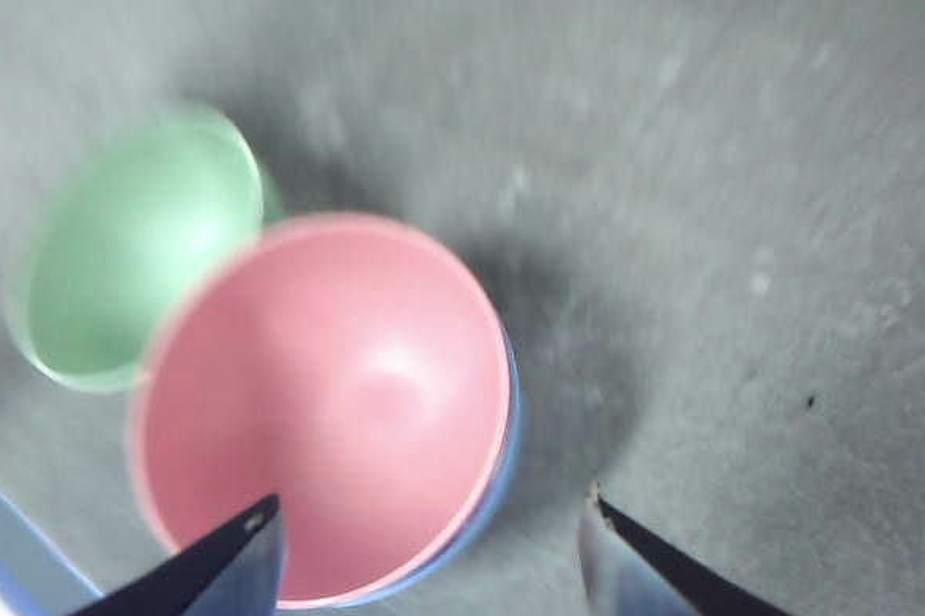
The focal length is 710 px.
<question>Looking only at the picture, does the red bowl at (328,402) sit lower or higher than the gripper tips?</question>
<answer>higher</answer>
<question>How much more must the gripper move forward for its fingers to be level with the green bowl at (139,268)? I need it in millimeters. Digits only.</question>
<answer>296</answer>
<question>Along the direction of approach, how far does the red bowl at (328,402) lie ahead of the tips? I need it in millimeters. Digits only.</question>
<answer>206</answer>
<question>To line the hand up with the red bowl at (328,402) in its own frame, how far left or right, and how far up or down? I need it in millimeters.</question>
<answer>left 51, down 66</answer>
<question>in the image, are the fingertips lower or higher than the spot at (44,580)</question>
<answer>higher</answer>
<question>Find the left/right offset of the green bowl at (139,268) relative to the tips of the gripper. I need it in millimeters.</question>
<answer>left 171</answer>
